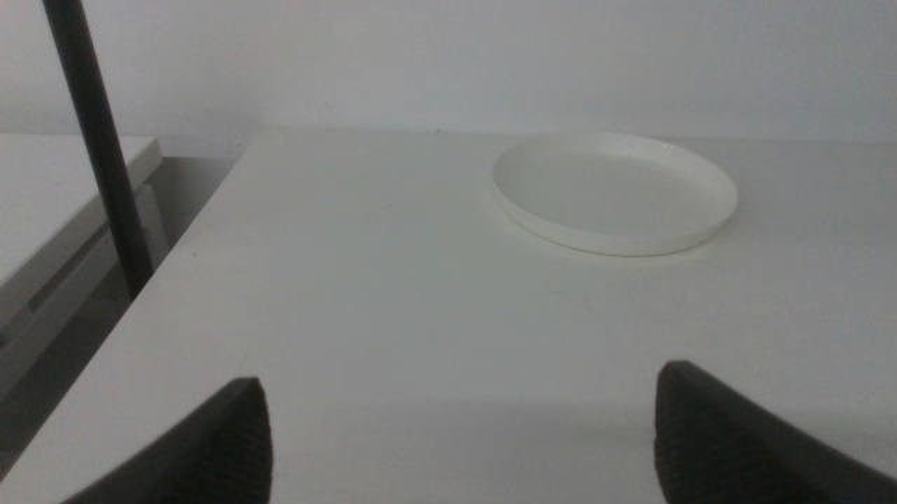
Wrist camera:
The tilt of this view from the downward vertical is 58 degrees.
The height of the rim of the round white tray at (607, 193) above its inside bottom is 16 millimeters.
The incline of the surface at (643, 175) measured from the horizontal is 2 degrees.
